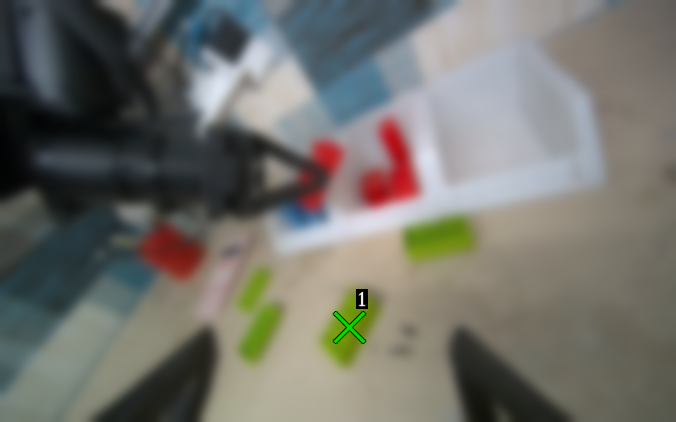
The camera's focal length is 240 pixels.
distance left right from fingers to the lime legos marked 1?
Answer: 1.7cm right
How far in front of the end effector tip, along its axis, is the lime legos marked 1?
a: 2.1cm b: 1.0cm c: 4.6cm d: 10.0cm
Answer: d
